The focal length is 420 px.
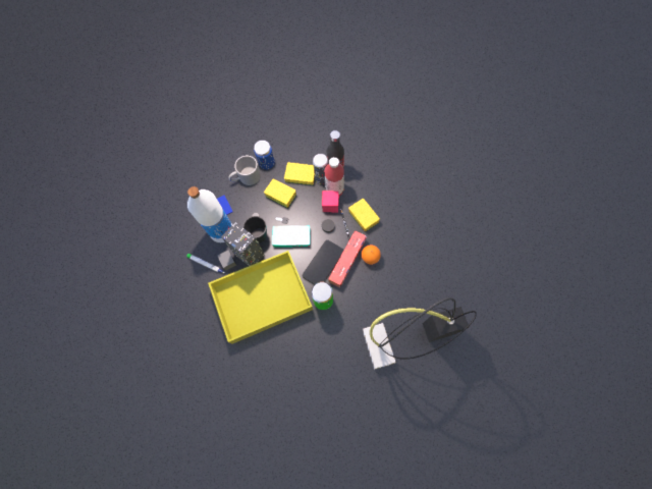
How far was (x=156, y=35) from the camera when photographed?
5.957 ft

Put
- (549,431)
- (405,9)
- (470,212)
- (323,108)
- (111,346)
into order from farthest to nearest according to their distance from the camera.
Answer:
(405,9)
(323,108)
(470,212)
(111,346)
(549,431)

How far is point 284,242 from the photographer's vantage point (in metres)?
1.450

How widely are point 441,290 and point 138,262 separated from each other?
1.046 metres

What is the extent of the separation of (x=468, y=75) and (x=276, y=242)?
1.028 m

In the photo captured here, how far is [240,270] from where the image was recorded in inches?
54.80

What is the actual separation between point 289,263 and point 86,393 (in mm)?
760

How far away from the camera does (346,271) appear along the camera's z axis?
4.580 feet

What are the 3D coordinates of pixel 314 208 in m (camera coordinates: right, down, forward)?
(-0.042, -0.130, 1.517)

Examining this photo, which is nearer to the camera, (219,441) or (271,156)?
(219,441)

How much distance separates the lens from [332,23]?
1.805m

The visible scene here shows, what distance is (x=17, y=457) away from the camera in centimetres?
127.1

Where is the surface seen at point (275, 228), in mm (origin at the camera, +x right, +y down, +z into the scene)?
(-176, -55, 1469)

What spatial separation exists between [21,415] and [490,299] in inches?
60.27

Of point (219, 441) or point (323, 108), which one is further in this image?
point (323, 108)

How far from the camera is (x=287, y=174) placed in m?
1.532

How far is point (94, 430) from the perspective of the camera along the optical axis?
1290 millimetres

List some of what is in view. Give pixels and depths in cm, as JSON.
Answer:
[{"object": "mug", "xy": [246, 168], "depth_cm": 157.6}, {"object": "cup", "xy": [256, 227], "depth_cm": 148.5}, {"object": "bottle", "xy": [334, 176], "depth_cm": 139.5}, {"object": "block", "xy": [329, 201], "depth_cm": 146.2}]
